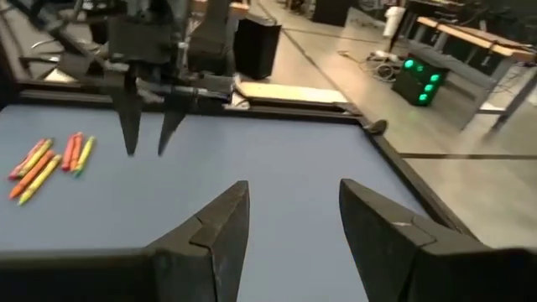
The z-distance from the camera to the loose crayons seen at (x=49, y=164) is thirty-nine centimetres.
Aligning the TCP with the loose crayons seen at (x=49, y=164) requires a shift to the left.
